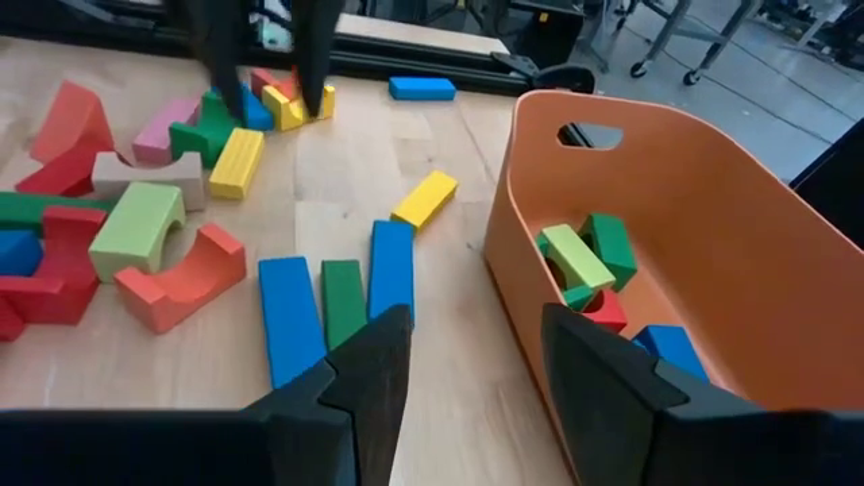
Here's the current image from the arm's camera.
As the camera sees it, on which side, left or right, is the green block located at 343,301 free to be touched without a sideways swipe also catching the pink block located at 151,146?

right

If the yellow block located at 235,168 were in the middle of the frame, which direction, left or right, would the camera turn to put the red block located at 76,120 there instead?

left

If this photo were flipped left to right, which half would the yellow block located at 235,168 appear in, right or left?

right

If the robot must leave behind whichever item appears nearer the bottom of the photo, which of the green block located at 343,301 or the pink block located at 151,146 does it take?

the pink block

If this camera image were flipped horizontally twice, which side of the pink block located at 151,146 would the green block located at 343,301 be on: left or right?

right

